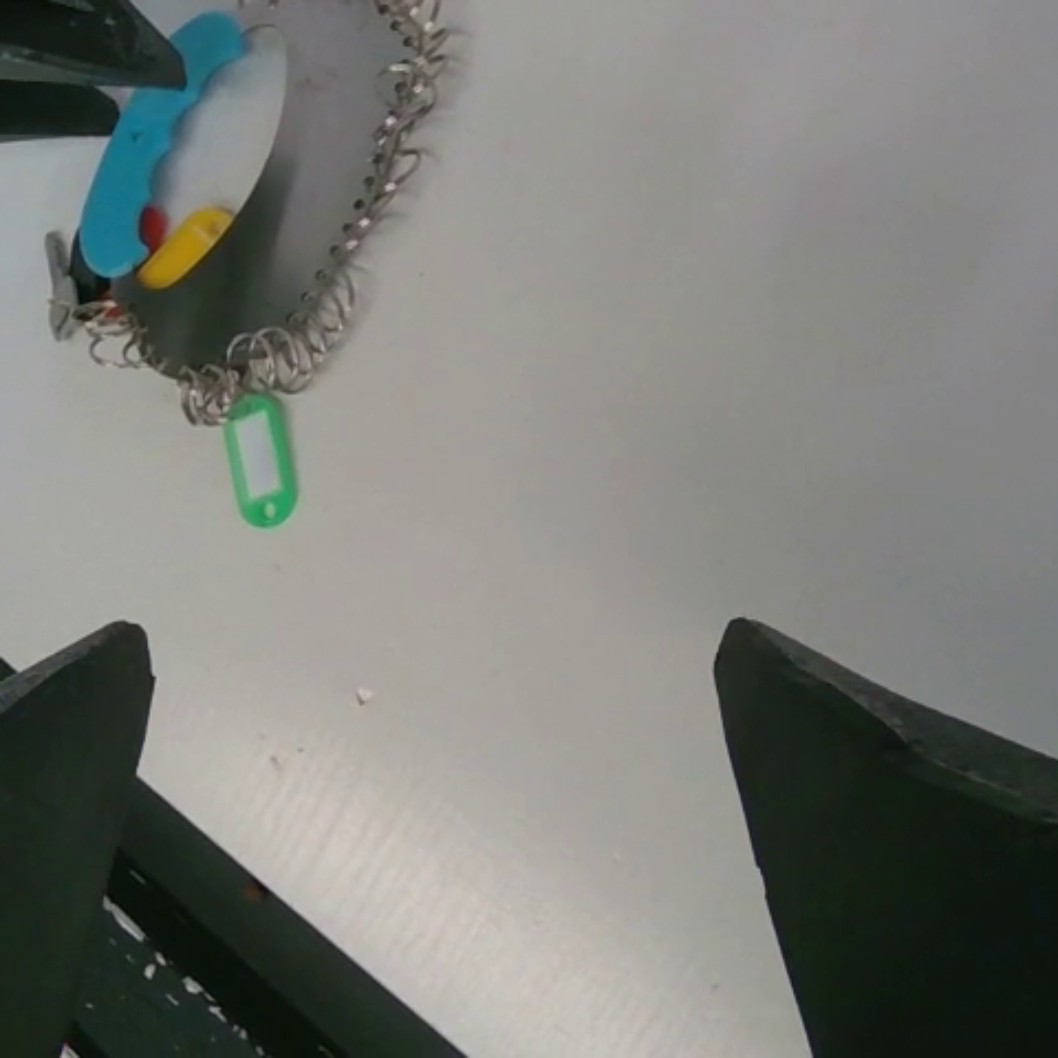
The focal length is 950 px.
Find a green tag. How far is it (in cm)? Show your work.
Pixel: (256, 424)
Edges: (248, 395), (273, 525)
Size in the image = sqrt((273 - 248)**2 + (525 - 395)**2) = 132 px
Physical size ~ 4.9 cm
Distance = focal length * physical size / size in the image = 950 * 4.9 / 132 = 35.3 cm
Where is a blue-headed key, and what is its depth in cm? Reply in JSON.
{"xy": [210, 42], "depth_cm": 37.4}
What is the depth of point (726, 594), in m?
0.27
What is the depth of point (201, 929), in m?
0.33
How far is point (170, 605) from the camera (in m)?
0.34
